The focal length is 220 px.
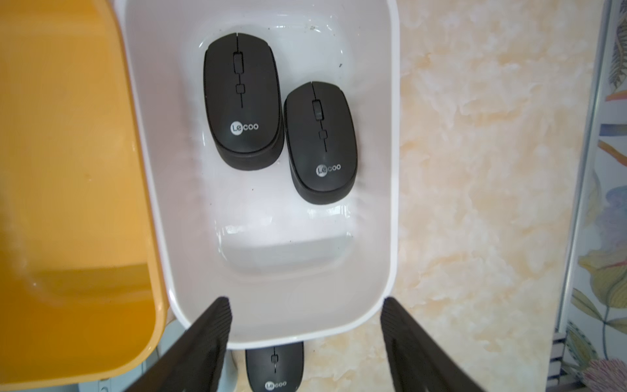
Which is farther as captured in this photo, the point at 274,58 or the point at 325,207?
the point at 325,207

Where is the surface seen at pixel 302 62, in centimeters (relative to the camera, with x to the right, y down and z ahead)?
(-0.4, -10.3, 19.0)

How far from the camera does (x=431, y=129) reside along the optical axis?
0.721 feet

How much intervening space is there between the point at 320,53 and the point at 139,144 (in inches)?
5.99

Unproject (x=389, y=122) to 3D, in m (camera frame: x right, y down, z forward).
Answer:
(0.055, -0.043, 0.147)

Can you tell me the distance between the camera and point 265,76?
16.8 cm

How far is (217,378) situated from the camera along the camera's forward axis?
0.084 meters

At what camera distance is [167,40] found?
15.3 cm

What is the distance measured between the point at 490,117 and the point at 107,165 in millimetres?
362

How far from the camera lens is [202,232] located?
7.65 inches

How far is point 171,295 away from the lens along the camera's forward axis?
149 mm

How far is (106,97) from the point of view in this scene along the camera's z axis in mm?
174

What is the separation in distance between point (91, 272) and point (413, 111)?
0.330 meters

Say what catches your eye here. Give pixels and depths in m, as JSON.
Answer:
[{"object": "white bin", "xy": [393, 176], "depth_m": 0.151}]

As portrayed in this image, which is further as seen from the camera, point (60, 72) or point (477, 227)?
point (477, 227)

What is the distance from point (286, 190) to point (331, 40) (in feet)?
0.421

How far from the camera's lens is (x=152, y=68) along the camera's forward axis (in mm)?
141

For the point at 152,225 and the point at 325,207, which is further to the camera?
the point at 325,207
